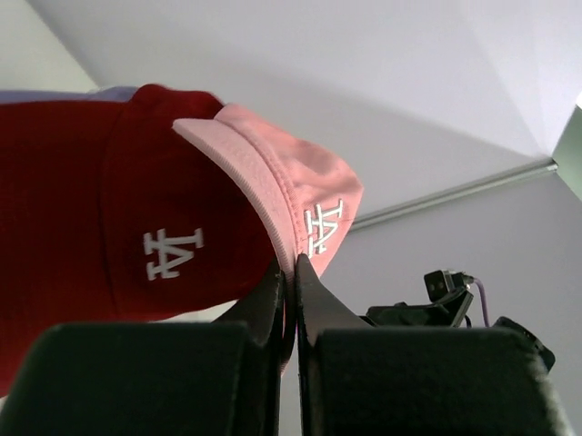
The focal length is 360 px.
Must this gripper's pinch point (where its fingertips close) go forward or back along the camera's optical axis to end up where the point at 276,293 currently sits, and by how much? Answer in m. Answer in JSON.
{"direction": "back", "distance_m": 0.048}

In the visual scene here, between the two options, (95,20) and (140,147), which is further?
(95,20)

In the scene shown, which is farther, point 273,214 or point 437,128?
point 437,128

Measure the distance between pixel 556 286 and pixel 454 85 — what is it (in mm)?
530

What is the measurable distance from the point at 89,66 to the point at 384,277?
31.29 inches

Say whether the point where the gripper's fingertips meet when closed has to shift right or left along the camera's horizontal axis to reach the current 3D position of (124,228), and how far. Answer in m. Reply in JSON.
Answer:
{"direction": "left", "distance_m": 0.076}

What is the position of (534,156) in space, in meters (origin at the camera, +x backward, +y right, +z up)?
(-0.952, 0.650, 0.174)

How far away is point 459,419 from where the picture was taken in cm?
3.0

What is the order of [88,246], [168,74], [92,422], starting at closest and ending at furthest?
[92,422] < [88,246] < [168,74]

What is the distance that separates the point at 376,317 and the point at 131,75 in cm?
52.0

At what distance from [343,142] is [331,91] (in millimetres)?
136

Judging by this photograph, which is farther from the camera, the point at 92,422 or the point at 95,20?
the point at 95,20

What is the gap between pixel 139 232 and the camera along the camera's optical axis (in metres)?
0.164

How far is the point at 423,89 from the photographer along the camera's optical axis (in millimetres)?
703

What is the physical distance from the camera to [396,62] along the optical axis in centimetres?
64.1

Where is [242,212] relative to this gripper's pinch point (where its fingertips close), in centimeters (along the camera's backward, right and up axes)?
(-2.2, -2.3, 2.2)

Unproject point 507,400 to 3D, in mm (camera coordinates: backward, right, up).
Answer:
(-30, 19, -16)

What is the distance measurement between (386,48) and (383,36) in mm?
24

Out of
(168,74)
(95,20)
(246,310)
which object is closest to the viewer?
(246,310)

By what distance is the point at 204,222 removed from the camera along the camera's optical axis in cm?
17.1

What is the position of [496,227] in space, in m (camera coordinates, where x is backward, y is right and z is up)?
(-0.937, 0.539, -0.018)

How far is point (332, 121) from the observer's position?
72.1 cm

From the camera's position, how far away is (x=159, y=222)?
16.6cm

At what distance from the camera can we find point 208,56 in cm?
56.7

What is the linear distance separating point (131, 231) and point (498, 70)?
78.4 cm

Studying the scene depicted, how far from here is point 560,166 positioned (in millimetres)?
969

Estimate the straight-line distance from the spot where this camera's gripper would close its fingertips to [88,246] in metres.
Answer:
0.091
